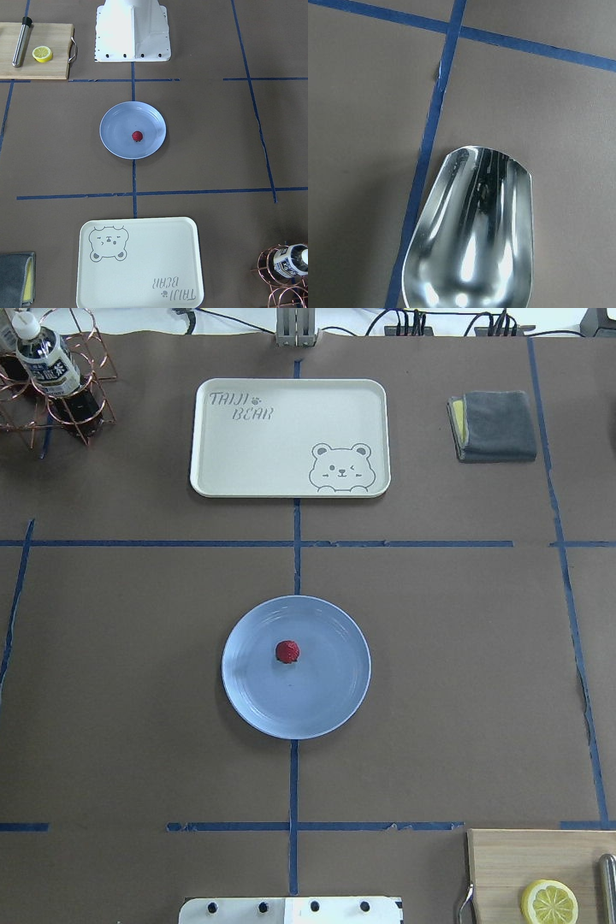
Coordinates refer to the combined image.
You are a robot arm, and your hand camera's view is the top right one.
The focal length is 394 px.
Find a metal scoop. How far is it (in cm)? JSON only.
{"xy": [473, 248], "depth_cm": 31.1}
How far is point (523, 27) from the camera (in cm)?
34.1
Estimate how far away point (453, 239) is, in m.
0.31
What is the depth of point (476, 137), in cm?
33.7
